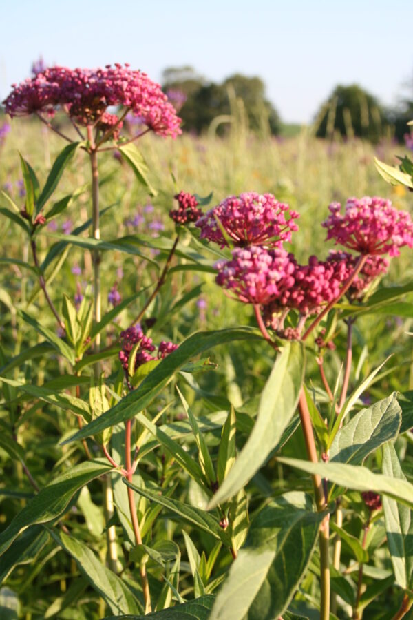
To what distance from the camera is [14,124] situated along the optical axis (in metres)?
4.17

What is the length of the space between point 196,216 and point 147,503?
2.14ft

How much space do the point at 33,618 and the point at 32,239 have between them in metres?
1.11

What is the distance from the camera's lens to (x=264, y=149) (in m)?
7.94

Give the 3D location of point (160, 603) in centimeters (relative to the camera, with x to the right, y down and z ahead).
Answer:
(-8, 53, 104)

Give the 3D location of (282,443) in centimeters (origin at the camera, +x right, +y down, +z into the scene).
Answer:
(12, 20, 87)

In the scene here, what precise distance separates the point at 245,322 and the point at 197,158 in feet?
15.7

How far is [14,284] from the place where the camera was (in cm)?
325

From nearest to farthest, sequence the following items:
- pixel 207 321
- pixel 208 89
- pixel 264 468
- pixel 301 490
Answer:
pixel 301 490 < pixel 264 468 < pixel 207 321 < pixel 208 89

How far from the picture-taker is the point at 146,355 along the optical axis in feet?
3.46

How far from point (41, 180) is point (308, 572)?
264 centimetres

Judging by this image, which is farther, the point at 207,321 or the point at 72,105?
the point at 207,321

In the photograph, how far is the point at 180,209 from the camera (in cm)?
136

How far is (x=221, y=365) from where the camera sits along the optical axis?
2.56m

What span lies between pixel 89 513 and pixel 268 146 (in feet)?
15.1

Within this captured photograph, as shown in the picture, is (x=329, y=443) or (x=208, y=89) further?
(x=208, y=89)

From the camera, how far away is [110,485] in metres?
1.33

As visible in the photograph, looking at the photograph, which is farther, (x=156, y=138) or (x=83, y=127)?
(x=156, y=138)

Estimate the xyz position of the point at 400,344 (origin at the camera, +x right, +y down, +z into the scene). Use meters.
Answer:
(0.95, 0.17, 2.80)

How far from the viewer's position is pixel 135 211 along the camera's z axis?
154 inches

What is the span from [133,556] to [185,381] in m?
0.34

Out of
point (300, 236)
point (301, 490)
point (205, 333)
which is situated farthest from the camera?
point (300, 236)

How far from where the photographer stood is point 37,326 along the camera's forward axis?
1296 millimetres
